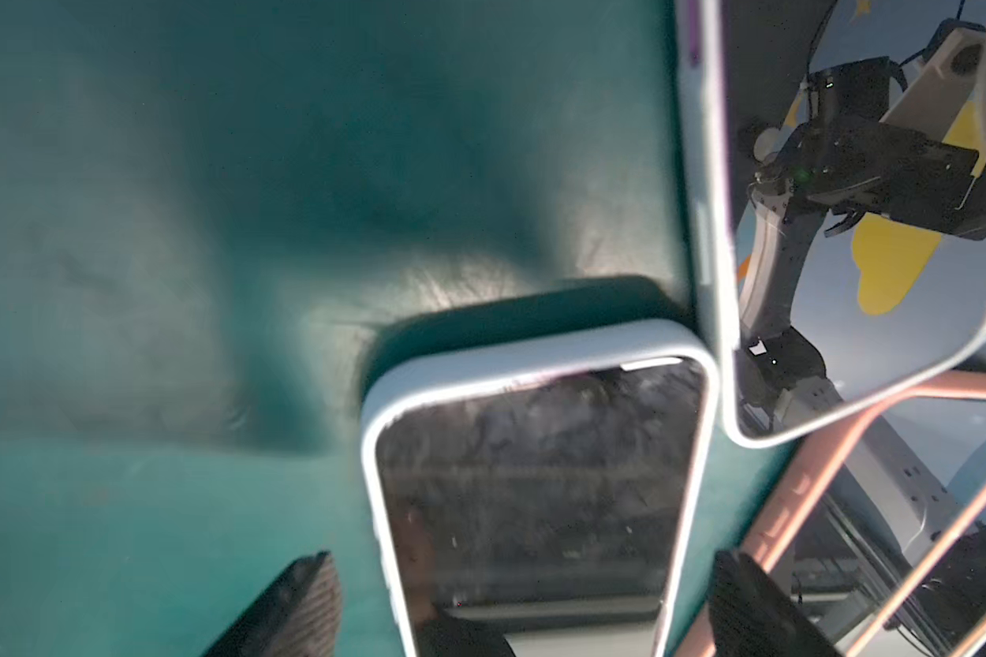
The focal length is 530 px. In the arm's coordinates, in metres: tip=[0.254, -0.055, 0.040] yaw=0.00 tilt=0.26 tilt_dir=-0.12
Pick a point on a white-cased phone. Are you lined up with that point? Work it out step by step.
White-cased phone: at (535, 488)
Going straight down, the gripper lands at: (503, 471)
Error right in the image ≈ 0.007 m
Error up in the image ≈ -0.007 m
Image right, in the arm's axes = (cos(yaw), sin(yaw)) = (cos(0.00), sin(0.00)) = (1.000, 0.000)
Image up, in the arm's axes = (-sin(yaw), cos(yaw)) = (0.000, 1.000)
Move = error right · image right + error up · image up = 0.007 · (1.000, 0.000) + (-0.007) · (0.000, 1.000) = (0.007, -0.007) m
New position = tip + move = (0.254, -0.055) + (0.007, -0.007) = (0.261, -0.062) m
Distance to move = √(0.007² + (-0.007)²) = 0.010 m
Lined up (within 0.02 m)? 0.010 < 0.02, so yes
